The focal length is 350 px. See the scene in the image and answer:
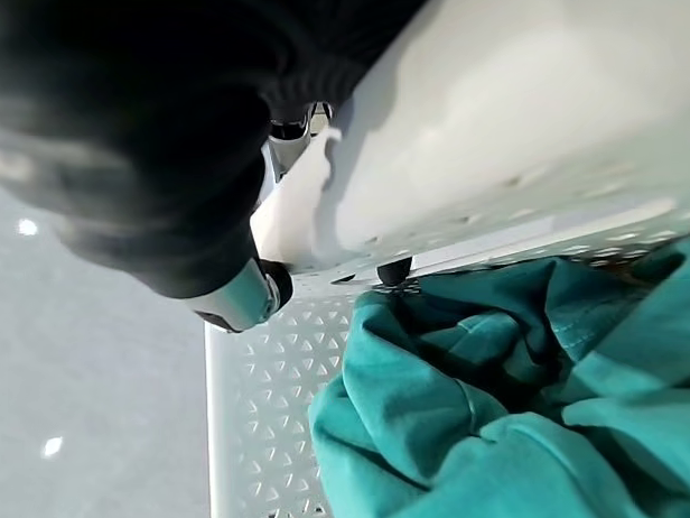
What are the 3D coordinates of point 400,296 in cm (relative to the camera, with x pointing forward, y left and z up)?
(15.5, -2.4, -1.6)

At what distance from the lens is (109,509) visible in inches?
21.42

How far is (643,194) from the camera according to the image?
3.02 inches

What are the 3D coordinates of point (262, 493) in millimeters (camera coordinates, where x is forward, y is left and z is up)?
(175, 43, -121)

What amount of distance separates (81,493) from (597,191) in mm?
771

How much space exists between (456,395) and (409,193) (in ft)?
0.263

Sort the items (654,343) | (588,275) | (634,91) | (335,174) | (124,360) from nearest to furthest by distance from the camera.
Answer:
(634,91), (335,174), (654,343), (588,275), (124,360)

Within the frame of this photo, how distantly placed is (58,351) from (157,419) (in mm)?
187

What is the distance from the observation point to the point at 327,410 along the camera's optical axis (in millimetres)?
120

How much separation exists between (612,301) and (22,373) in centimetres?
73.9

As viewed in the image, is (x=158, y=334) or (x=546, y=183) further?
(x=158, y=334)

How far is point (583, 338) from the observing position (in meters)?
0.127

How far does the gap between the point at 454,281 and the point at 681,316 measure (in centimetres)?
6.9

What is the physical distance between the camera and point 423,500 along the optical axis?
0.314 feet

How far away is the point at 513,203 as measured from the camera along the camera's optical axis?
2.89 inches

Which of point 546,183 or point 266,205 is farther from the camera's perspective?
point 266,205

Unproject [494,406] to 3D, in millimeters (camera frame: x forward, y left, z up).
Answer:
(118, -50, -49)

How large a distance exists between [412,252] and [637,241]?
0.078 meters

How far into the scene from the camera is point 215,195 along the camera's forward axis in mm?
63

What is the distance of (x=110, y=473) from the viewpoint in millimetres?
545

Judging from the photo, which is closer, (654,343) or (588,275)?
(654,343)

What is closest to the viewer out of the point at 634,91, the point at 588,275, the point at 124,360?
the point at 634,91

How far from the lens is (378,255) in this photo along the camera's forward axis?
0.108 m
